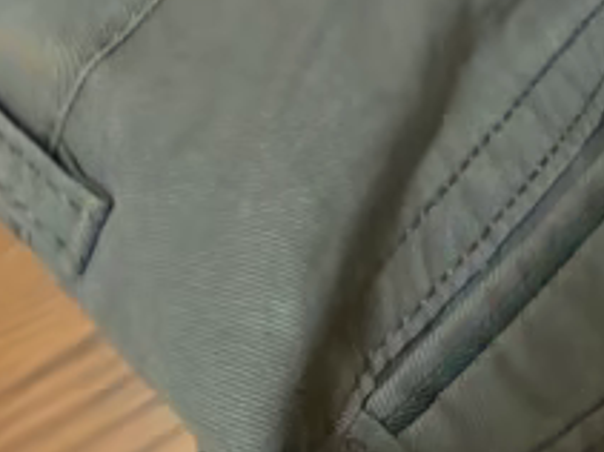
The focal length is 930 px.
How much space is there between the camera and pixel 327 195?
0.756 feet

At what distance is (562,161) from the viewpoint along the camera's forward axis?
23.6cm

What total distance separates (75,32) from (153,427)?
0.397 ft

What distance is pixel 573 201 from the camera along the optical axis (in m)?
0.23

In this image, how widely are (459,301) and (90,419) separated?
12.6 cm

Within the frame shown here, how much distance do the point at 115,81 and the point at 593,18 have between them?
0.413 feet

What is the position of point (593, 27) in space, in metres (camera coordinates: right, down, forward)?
(0.075, -0.051, 0.241)

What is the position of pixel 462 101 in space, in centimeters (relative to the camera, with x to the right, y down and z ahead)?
(4.1, -3.2, 24.0)

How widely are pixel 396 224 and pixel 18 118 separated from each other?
10.6 centimetres

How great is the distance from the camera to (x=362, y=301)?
23.4cm

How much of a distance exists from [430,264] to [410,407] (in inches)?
1.40

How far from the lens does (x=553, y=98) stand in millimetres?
238

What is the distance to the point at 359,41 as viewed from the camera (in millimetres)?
240

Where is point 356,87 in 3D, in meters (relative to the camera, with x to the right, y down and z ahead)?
(0.014, -0.036, 0.237)

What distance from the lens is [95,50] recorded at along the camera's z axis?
0.25 m

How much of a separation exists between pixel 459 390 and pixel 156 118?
4.04 inches

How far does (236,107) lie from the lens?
23.8cm

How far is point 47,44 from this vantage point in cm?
25.2
